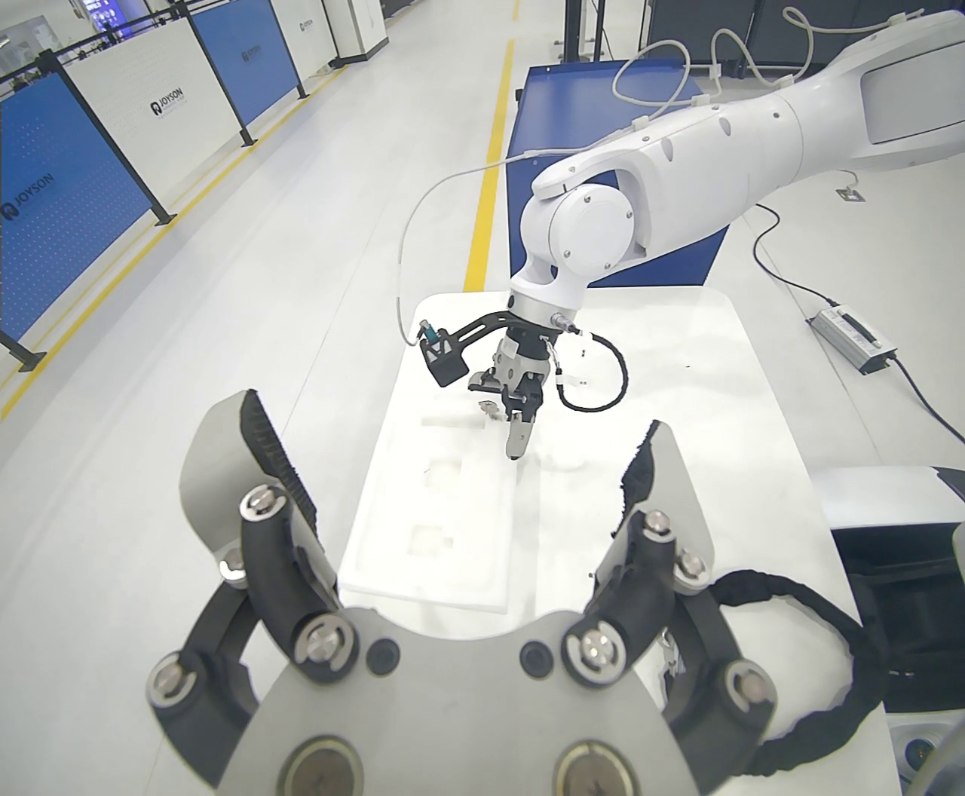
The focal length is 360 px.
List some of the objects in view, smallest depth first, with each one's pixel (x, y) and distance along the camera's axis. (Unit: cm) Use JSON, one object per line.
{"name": "white foam tray", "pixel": [433, 523], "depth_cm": 45.5}
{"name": "blue partition panel", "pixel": [568, 105], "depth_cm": 76.5}
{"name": "white partition panel", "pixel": [156, 92], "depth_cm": 251.8}
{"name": "blue partition panel", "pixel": [244, 41], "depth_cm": 326.1}
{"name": "white partition panel", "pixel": [304, 24], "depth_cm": 408.3}

